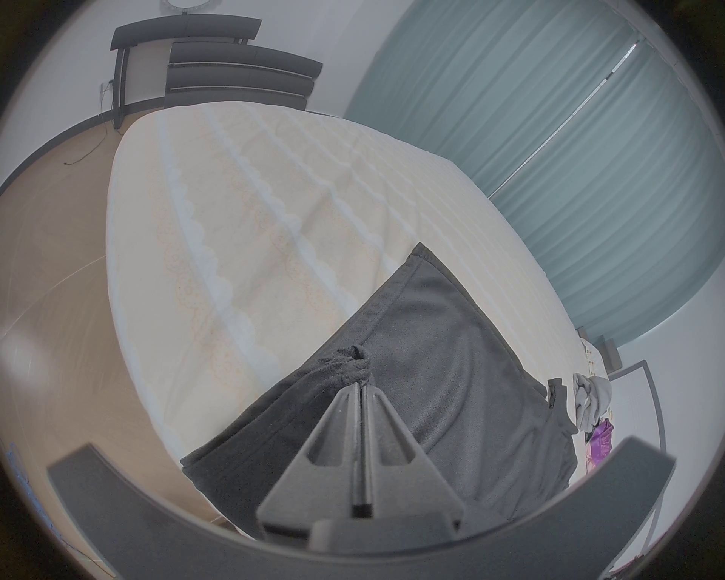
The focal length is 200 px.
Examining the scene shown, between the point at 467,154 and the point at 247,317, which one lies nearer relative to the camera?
the point at 247,317

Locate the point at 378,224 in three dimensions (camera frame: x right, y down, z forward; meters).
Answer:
(0.020, -0.080, 0.228)

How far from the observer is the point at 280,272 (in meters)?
0.139

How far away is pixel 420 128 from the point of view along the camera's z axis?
1.259 metres

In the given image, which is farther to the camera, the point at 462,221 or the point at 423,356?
the point at 462,221

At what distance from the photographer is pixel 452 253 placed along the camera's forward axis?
0.290 metres

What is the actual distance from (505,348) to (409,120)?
6.016ft

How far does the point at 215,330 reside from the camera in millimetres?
100

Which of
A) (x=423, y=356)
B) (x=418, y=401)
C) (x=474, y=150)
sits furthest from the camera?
(x=474, y=150)

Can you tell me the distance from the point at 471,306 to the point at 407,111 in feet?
6.040

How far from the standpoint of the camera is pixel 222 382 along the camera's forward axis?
0.090m

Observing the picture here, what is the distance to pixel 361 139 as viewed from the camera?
39.0cm

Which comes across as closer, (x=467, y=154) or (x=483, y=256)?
(x=483, y=256)

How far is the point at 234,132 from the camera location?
7.61 inches

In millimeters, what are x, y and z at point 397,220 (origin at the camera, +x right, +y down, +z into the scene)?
(49, -95, 255)

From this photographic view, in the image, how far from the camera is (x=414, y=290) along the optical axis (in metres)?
0.194

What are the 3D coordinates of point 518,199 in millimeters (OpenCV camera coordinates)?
(1088, -628, 1059)

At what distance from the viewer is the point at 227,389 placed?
90 millimetres

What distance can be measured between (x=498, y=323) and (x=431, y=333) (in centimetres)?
16.8

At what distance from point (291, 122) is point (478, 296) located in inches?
17.36

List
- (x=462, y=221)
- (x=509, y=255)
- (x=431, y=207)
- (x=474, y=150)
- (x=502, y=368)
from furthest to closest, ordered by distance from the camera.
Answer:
1. (x=474, y=150)
2. (x=509, y=255)
3. (x=462, y=221)
4. (x=431, y=207)
5. (x=502, y=368)

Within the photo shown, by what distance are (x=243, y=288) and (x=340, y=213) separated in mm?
132

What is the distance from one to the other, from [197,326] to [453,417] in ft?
0.665
